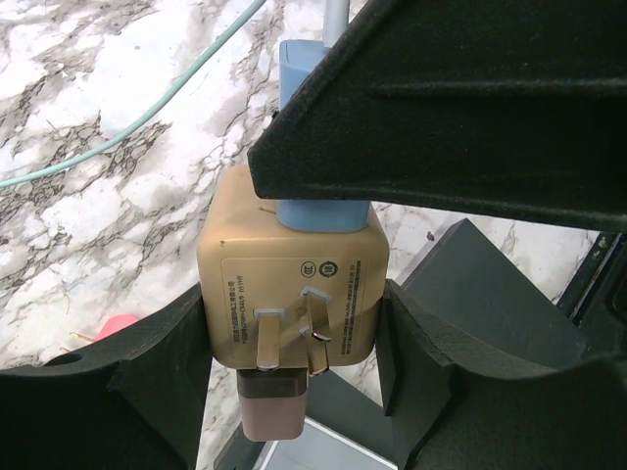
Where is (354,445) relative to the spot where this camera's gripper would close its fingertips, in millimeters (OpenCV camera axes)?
(32, 119, 107)

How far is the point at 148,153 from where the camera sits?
0.322 meters

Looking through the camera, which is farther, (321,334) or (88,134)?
(88,134)

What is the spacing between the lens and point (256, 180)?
0.304 ft

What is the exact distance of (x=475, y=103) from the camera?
71mm

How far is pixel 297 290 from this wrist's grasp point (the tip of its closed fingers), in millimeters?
35

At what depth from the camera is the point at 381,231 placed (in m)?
0.113

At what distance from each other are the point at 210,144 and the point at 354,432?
26.2 centimetres

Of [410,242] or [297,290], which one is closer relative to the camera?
[297,290]

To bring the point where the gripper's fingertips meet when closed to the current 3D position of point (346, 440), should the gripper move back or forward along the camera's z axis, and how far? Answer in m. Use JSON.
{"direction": "forward", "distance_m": 0.107}

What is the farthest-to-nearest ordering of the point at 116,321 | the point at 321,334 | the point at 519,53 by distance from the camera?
the point at 116,321 > the point at 321,334 > the point at 519,53

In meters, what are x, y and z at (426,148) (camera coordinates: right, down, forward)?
(0.022, -0.019, 0.078)

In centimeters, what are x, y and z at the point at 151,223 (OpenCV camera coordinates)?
(-13.3, -1.3, 30.8)

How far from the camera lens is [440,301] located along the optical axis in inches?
12.70

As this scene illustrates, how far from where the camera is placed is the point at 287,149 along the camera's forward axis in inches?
3.37

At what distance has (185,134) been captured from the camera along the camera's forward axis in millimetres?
334

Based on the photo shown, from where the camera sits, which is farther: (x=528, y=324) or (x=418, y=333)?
(x=528, y=324)

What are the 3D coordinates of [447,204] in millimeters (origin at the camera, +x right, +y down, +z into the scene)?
(27, -7, 79)

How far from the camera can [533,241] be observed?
390mm

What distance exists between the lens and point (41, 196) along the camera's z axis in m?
0.294

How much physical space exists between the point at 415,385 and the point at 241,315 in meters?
0.054

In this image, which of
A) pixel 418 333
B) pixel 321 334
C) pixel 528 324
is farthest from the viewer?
pixel 528 324

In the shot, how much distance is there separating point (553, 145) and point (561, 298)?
14.81 inches

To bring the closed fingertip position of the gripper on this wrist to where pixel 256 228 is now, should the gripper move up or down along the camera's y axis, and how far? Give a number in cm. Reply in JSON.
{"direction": "up", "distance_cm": 2.2}

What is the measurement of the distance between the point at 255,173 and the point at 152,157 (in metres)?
0.267

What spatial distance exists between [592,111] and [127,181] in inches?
12.60

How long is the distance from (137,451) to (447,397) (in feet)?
0.206
